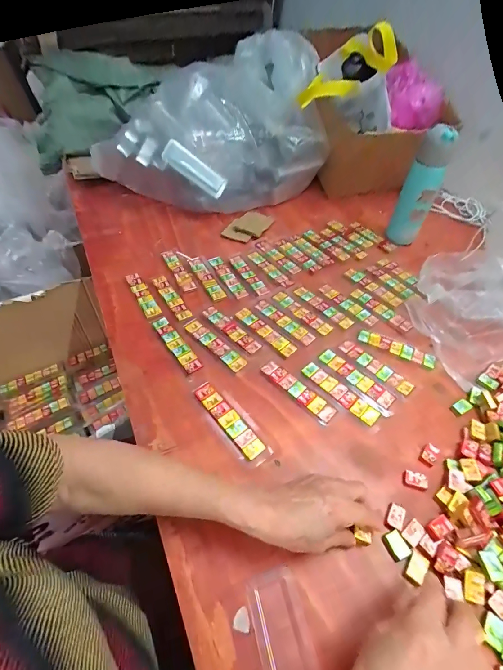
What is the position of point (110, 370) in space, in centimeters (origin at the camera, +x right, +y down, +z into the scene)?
(-33.4, 8.5, 77.9)

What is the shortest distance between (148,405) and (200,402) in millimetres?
70

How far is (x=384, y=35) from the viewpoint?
0.591 m

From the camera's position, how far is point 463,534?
34.3 centimetres

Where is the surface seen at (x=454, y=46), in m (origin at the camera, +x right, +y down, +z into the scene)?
(0.488, -0.695, 0.790)

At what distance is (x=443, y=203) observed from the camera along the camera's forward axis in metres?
0.839

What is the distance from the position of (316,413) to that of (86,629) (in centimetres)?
30.9

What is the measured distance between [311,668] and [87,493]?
25.2 cm

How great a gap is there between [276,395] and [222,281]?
9.92 inches

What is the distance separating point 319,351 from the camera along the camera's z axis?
506 mm

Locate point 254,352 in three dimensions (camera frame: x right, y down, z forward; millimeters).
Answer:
(5, 26, 498)

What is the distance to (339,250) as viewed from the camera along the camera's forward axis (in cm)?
69.1

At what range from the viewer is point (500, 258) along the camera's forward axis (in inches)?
21.64

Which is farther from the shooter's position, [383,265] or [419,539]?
[383,265]

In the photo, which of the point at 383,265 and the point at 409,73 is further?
the point at 409,73

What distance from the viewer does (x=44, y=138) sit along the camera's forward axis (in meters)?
0.853

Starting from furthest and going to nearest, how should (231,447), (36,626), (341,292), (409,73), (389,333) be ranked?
(409,73), (341,292), (389,333), (231,447), (36,626)

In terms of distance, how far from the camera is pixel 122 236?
2.332 feet

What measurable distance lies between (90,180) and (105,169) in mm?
48

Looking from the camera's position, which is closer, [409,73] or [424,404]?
[424,404]

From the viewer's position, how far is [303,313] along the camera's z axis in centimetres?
55.8

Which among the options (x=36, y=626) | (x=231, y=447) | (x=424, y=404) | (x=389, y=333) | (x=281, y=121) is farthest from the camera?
(x=281, y=121)

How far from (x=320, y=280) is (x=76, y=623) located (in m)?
0.557
